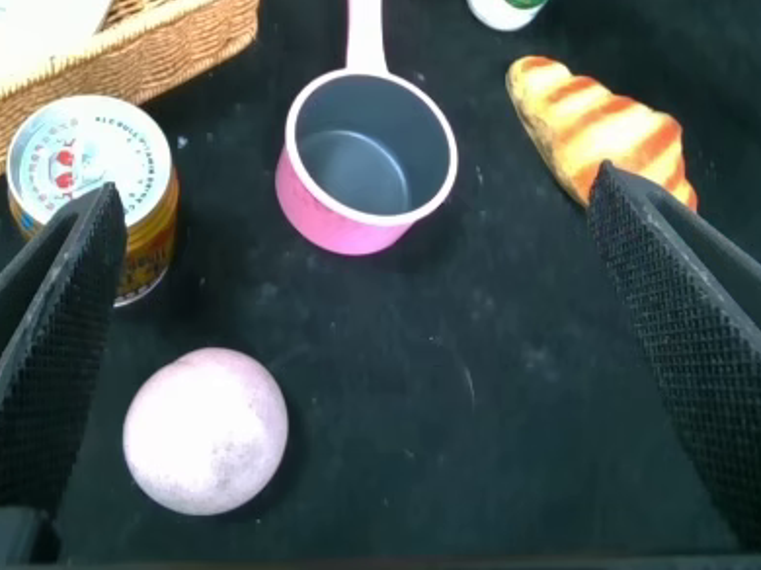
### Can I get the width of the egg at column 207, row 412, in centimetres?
6.7 cm, roughly.

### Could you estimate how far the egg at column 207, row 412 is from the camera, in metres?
The egg at column 207, row 412 sits about 0.250 m away.

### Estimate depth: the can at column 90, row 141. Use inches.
Close to 9.6 in.

